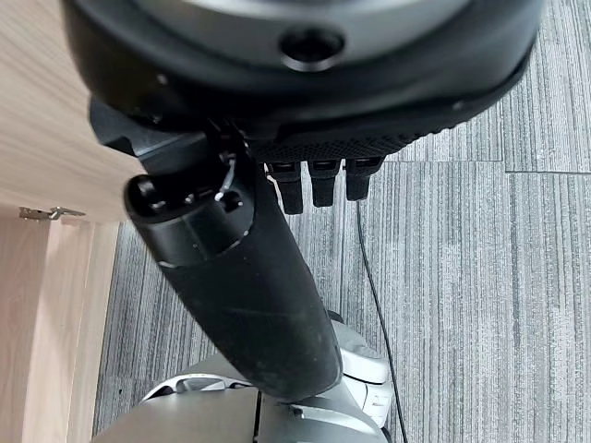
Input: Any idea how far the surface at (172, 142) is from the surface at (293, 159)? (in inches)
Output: 1.2 inches
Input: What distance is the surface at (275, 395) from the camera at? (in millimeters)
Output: 118 millimeters
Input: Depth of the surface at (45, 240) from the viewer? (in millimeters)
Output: 327 millimeters
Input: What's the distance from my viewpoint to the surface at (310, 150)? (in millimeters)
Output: 70 millimeters
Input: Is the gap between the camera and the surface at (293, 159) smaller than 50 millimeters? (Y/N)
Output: N
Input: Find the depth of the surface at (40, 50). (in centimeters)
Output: 12.4 centimeters
